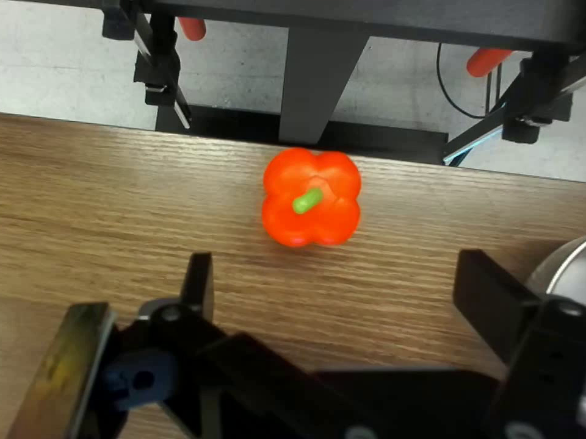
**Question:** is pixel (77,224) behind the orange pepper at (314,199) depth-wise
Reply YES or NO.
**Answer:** YES

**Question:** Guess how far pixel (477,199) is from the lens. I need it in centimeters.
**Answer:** 27

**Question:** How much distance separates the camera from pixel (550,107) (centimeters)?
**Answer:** 30

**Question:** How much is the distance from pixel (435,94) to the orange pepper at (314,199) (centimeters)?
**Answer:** 87

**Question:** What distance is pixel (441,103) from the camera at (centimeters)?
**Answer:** 97

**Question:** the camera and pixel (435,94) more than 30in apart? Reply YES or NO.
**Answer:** YES

